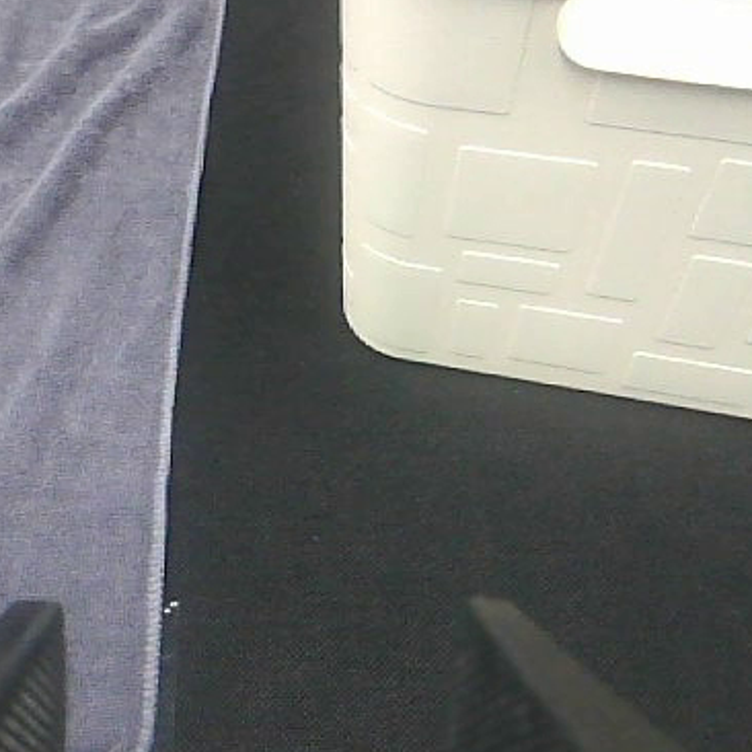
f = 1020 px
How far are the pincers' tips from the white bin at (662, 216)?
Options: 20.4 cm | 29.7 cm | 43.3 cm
29.7 cm
